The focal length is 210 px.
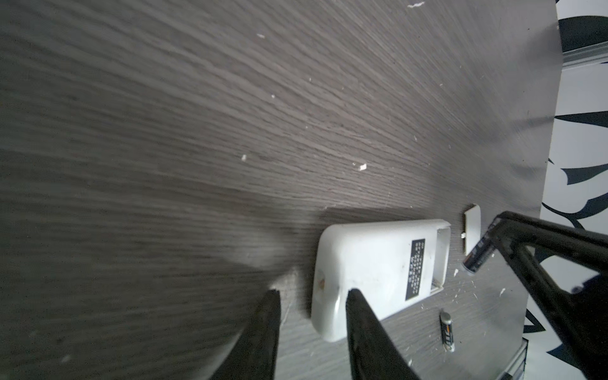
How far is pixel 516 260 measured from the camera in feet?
0.434

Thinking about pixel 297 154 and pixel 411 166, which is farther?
pixel 411 166

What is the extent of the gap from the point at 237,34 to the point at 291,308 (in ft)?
0.384

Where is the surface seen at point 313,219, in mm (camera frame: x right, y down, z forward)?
(1, 19, 111)

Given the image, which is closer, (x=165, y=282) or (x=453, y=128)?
(x=165, y=282)

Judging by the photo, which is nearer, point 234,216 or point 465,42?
point 234,216

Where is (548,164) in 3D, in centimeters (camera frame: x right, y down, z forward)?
(66.1, -4.3, 59.0)

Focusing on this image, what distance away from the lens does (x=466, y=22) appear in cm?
19.8

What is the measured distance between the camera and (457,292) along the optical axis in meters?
0.241

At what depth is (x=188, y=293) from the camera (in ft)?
0.257

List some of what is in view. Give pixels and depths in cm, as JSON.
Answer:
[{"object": "small white cover plate", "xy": [472, 228], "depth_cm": 23.9}]

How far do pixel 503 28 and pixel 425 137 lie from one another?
0.222 meters

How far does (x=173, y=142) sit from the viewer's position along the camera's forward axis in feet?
0.237

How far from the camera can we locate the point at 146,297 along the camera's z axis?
0.233ft

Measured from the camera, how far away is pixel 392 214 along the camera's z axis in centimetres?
15.3

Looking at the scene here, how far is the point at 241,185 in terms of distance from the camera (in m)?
0.087

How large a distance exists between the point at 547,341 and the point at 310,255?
82.3 centimetres
